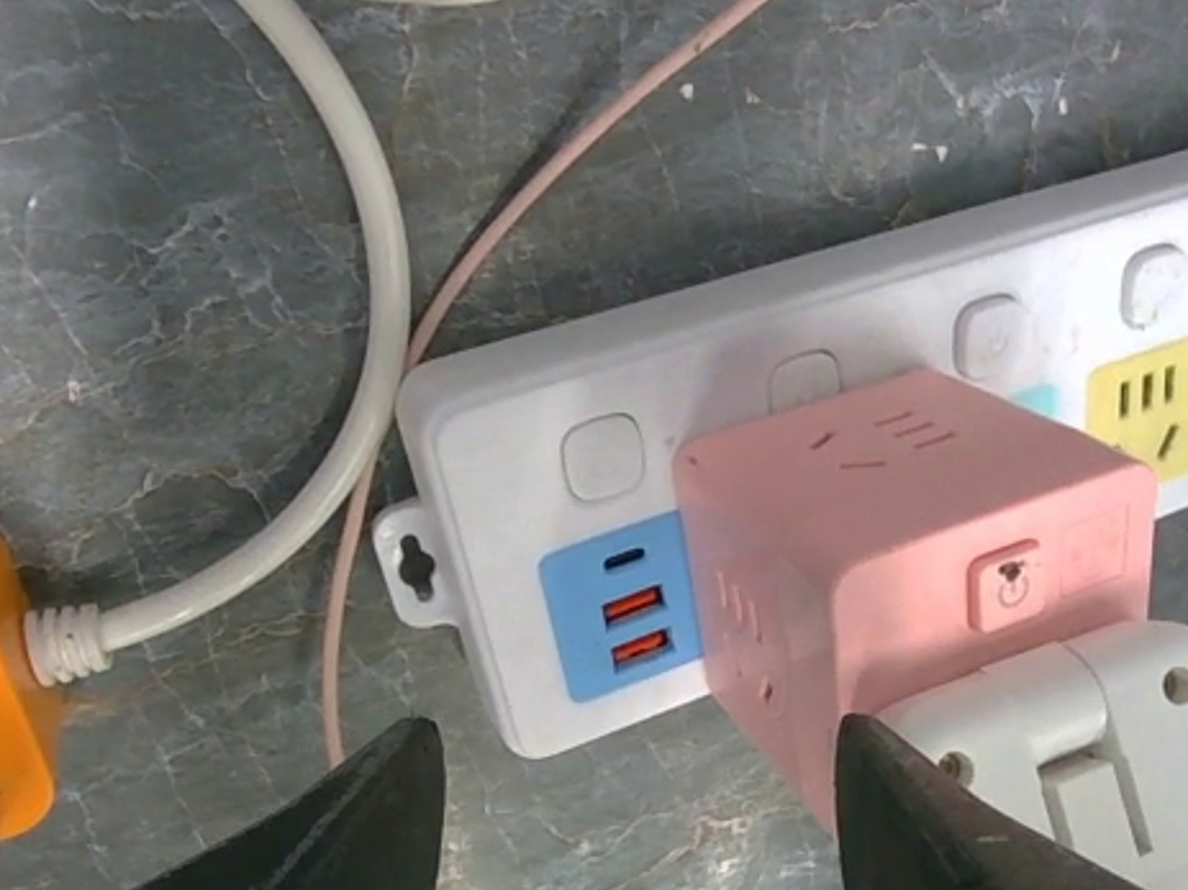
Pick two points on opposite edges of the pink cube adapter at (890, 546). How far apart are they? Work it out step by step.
Real size: about 8.1 cm
Edges: (706, 672), (1066, 426)
Size in pixels = sqrt((1066 - 706)^2 + (672 - 426)^2) = 436 px
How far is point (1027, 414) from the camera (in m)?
0.194
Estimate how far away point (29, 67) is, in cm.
16.5
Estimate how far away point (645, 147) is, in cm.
20.8
